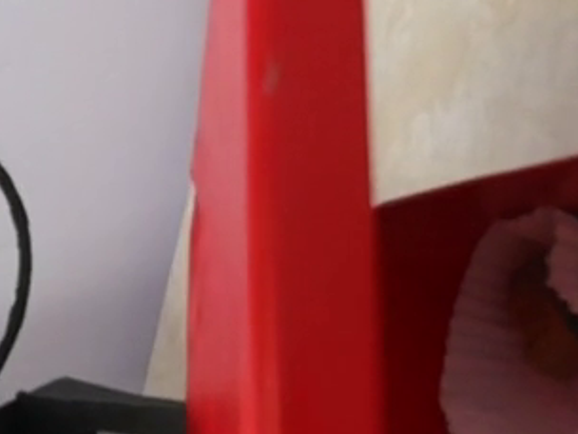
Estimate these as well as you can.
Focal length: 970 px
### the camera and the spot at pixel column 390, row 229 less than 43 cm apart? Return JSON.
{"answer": true}

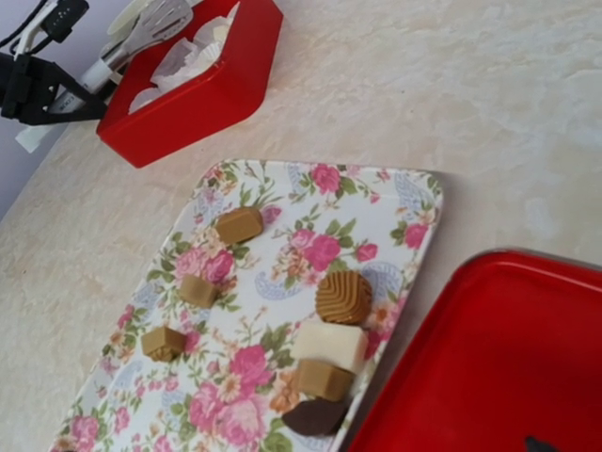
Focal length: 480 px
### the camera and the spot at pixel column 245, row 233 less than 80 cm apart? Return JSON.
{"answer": true}

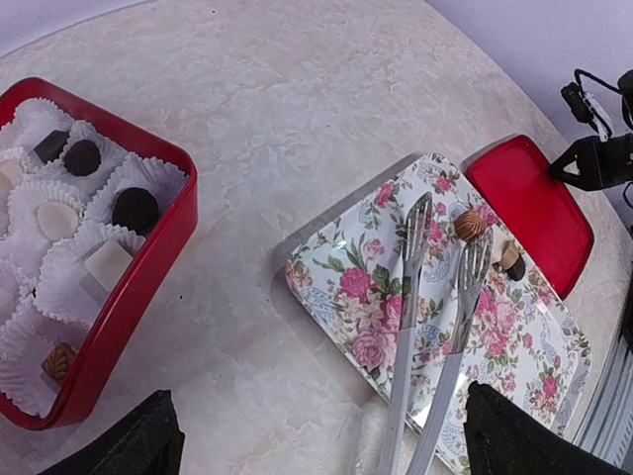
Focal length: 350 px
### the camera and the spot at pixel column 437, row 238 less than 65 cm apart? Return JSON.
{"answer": true}

